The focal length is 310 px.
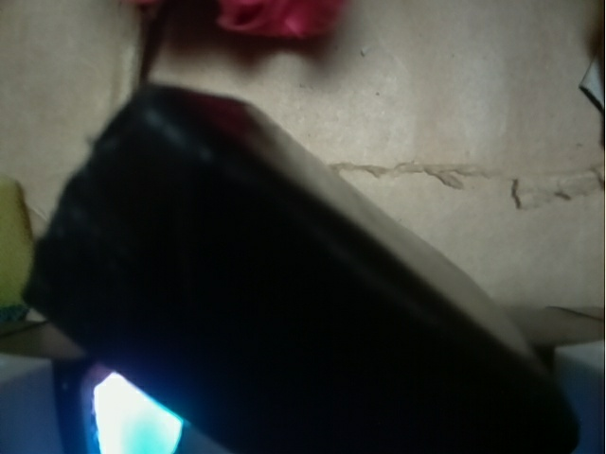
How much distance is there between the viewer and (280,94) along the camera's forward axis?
0.06m

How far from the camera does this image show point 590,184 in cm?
6.1

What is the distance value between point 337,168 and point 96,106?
0.05 metres

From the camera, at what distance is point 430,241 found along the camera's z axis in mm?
62

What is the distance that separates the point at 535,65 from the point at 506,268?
4.3cm

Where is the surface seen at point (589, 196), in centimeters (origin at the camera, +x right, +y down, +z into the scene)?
(6.5, -0.8, 6.1)

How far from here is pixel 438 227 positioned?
0.06 meters

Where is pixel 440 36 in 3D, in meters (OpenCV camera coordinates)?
(0.031, -0.039, 0.060)

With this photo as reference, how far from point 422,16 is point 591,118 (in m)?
0.04

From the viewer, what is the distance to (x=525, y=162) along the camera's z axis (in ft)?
0.20

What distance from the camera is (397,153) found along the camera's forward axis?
0.200ft

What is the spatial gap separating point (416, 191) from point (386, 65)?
0.03 m

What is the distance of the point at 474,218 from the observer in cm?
6.2

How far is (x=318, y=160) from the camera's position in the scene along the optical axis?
6.0cm

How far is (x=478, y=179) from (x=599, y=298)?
40 millimetres

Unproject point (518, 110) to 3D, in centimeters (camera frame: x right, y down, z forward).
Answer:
(4.7, -2.5, 6.0)

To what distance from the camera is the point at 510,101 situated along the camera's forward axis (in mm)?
60

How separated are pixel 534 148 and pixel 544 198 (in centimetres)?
1.0
